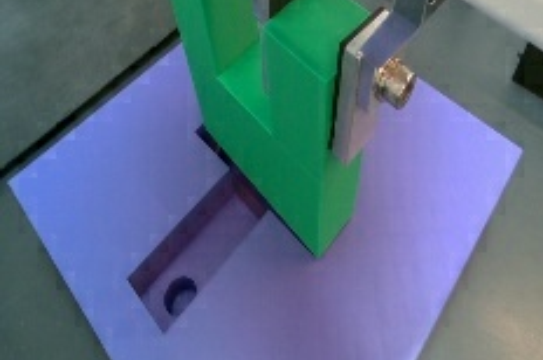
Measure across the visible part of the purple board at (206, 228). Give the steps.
Real size: about 23.9 cm
Opposite edges: (52, 149), (425, 341)
Size in the image = sqrt((425 - 52)^2 + (341 - 149)^2) = 420 px
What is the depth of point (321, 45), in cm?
12.3
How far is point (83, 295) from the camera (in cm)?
19.1
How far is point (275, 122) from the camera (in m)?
0.157
